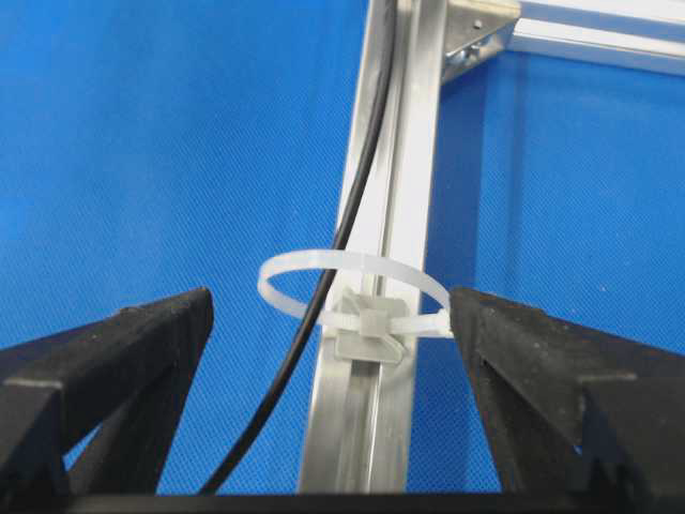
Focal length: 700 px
From the camera, how far is the surface at (499, 408)? approx. 5 inches
Find the distance between the surface at (112, 263) and the camera. approx. 10 inches
i need the depth for the surface at (435, 334) approx. 8 inches
